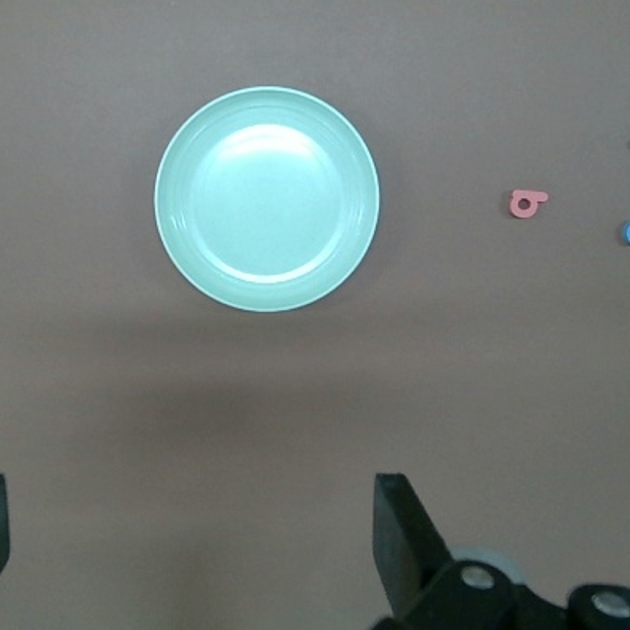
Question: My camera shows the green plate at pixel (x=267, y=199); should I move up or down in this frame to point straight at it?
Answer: Up

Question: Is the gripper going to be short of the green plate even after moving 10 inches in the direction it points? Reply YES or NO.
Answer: YES

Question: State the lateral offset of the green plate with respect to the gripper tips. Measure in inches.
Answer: Right by 1.7 inches

